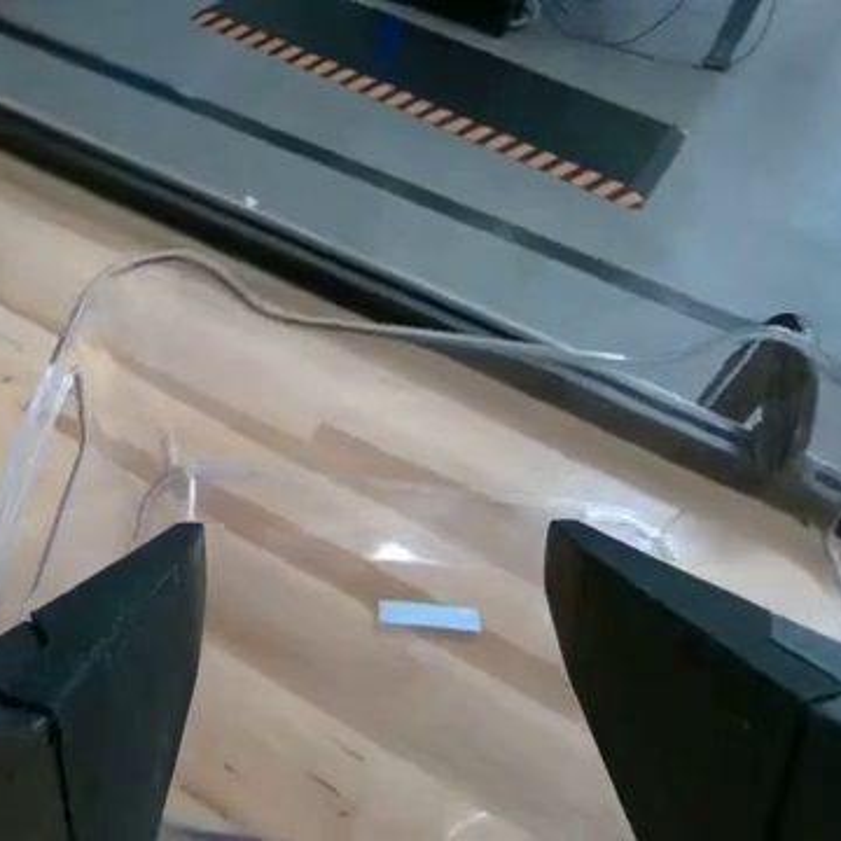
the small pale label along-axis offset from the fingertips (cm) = 15.3
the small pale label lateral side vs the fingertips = right
